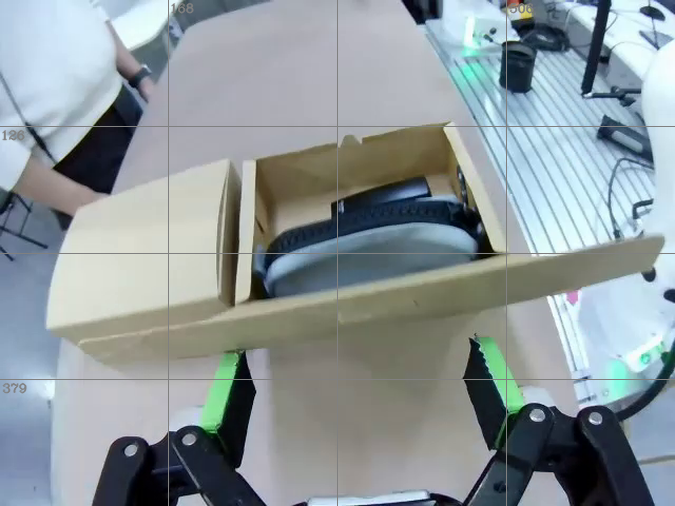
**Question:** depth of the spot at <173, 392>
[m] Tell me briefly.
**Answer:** About 0.379 m from the camera.

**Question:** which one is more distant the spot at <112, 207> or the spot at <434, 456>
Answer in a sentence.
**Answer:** The spot at <112, 207> is deeper.

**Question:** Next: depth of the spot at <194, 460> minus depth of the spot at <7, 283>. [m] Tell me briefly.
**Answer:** -1.582 m, approximately.

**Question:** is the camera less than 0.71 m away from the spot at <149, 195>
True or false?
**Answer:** True.

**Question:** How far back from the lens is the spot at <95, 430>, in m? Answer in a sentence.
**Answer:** The spot at <95, 430> sits about 0.365 m away.

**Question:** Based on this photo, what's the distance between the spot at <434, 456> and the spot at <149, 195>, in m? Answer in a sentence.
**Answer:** That's roughly 0.419 m.

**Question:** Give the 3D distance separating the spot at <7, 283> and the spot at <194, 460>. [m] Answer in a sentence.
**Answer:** My estimate is 2.501 m.

